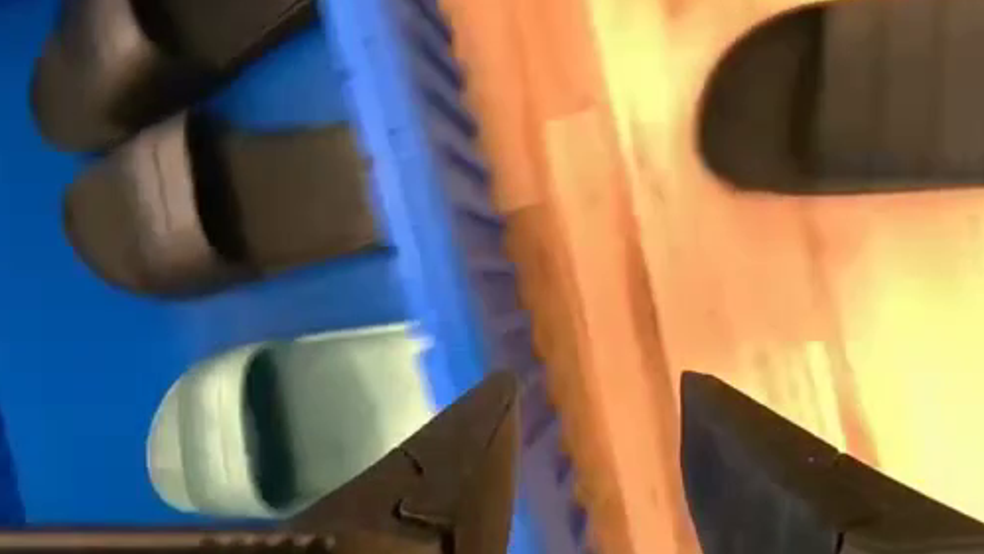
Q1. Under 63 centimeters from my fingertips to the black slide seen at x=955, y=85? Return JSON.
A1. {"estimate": true}

